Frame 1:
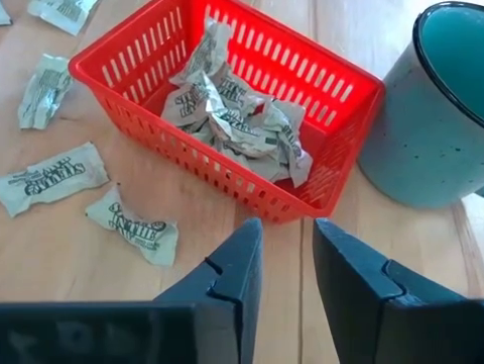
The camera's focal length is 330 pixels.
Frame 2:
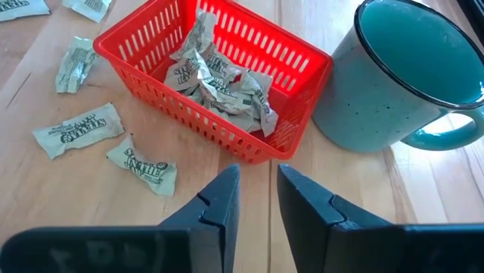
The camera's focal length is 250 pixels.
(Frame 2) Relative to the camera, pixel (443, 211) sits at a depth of 23.3 cm.
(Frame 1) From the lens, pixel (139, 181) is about 20.9 cm away.
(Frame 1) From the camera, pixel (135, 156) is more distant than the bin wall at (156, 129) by 3.7 cm.
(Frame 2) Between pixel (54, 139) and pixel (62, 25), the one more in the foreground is pixel (54, 139).
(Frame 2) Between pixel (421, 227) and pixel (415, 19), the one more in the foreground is pixel (421, 227).
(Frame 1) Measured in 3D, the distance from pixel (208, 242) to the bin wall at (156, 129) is 7.1 cm.
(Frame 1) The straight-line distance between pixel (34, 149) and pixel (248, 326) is 19.3 cm.
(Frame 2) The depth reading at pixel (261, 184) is 20.5 cm.
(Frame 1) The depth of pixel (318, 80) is 22.4 cm.
